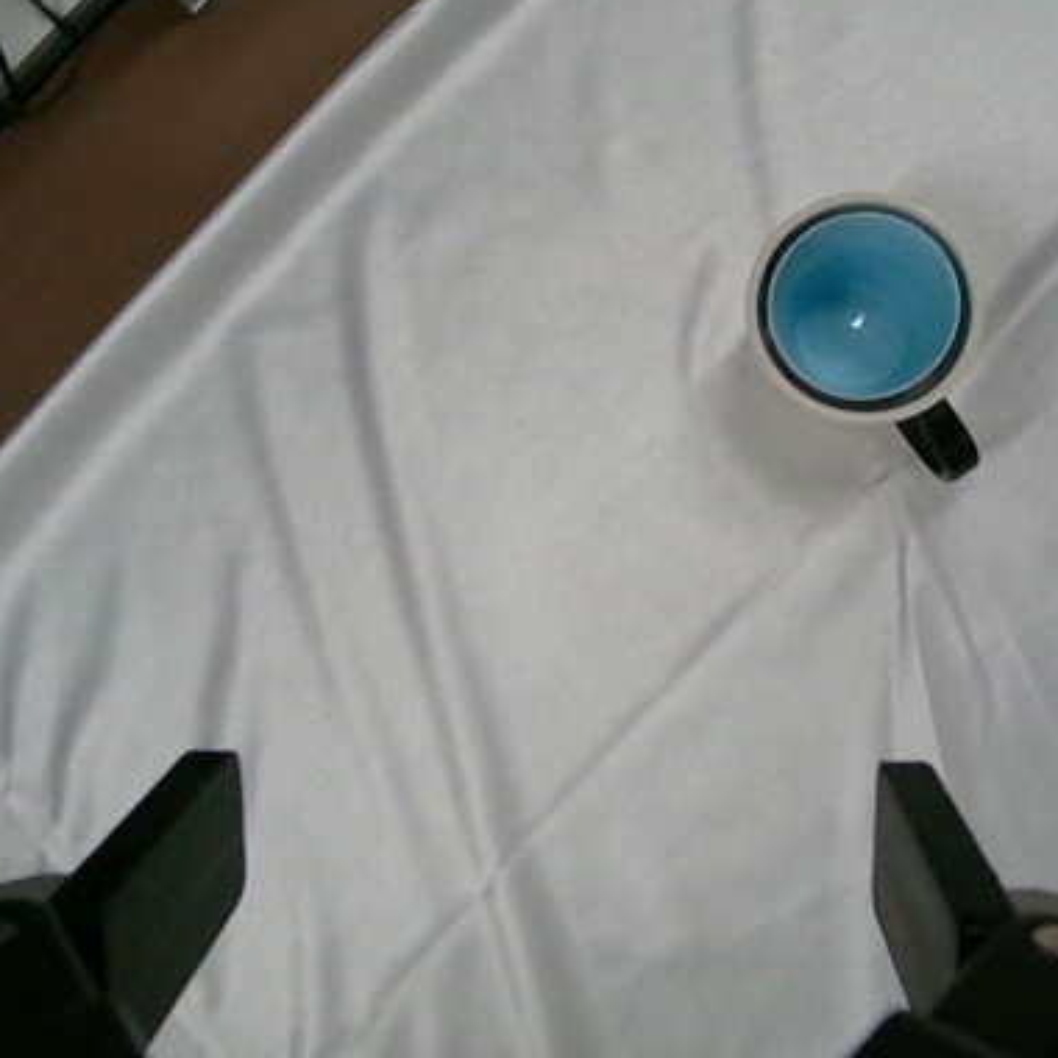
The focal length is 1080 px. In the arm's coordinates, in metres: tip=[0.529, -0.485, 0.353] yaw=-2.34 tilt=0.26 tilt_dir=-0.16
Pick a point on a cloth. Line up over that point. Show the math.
Cloth: pixel (432, 508)
Where the gripper would land: (725, 625)
Error right in the image ≈ -0.144 m
Error up in the image ≈ 0.058 m
Image right, in the arm's axes = (cos(yaw), sin(yaw)) = (cos(-2.34), sin(-2.34)) = (-0.696, -0.718)
Image up, in the arm's axes = (-sin(yaw), cos(yaw)) = (0.718, -0.696)
Move = error right · image right + error up · image up = -0.144 · (-0.696, -0.718) + 0.058 · (0.718, -0.696) = (0.142, 0.063) m
Target = tip + move = (0.529, -0.485) + (0.142, 0.063) = (0.671, -0.422) m
Distance to move = √(0.142² + 0.063²) = 0.155 m
Lined up before moving (within 0.02 m)? 0.155 ≥ 0.02, so no
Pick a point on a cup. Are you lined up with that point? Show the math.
Cup: pixel (858, 321)
Where the gripper would land: (725, 625)
Error right in the image ≈ 0.067 m
Error up in the image ≈ 0.140 m
Image right, in the arm's axes = (cos(yaw), sin(yaw)) = (cos(-2.34), sin(-2.34)) = (-0.696, -0.718)
Image up, in the arm's axes = (-sin(yaw), cos(yaw)) = (0.718, -0.696)
Move = error right · image right + error up · image up = 0.067 · (-0.696, -0.718) + 0.140 · (0.718, -0.696) = (0.054, -0.146) m
Target = tip + move = (0.529, -0.485) + (0.054, -0.146) = (0.583, -0.631) m
Distance to move = √(0.054² + (-0.146)²) = 0.156 m
Lined up (within 0.02 m)? 0.156 ≥ 0.02, so no
